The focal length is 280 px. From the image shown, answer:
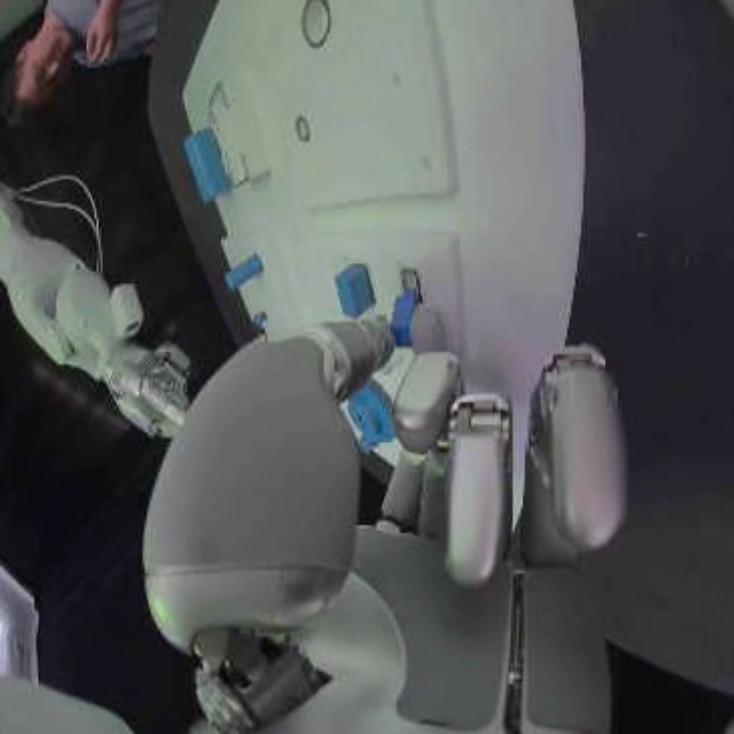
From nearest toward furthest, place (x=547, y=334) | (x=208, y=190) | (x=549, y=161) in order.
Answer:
1. (x=549, y=161)
2. (x=547, y=334)
3. (x=208, y=190)

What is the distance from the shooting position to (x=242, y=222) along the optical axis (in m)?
0.260

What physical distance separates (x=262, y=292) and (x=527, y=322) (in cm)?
28.1

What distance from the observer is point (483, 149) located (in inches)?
3.63

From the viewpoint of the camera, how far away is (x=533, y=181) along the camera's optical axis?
86 mm

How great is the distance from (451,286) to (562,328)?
0.057m

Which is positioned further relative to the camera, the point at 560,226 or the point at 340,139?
the point at 340,139

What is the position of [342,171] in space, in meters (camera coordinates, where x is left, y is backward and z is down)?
(0.013, -0.138, -0.087)

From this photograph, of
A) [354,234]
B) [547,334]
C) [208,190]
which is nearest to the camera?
[547,334]

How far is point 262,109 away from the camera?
155 millimetres

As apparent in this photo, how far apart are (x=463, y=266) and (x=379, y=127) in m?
0.067

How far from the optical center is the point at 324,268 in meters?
0.199

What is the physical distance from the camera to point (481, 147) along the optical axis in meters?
0.092

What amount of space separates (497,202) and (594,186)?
0.132 ft

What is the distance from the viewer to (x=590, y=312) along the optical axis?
9.4 cm

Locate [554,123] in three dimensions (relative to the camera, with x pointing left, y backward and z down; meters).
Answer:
(-0.067, -0.070, -0.071)

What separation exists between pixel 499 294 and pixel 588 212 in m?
0.051

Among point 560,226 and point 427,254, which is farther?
point 427,254

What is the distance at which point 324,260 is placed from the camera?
0.636 ft

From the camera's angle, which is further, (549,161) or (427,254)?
(427,254)

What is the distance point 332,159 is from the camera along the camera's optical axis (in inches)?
5.43

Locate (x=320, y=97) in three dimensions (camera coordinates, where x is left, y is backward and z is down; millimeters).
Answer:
(25, -121, -117)
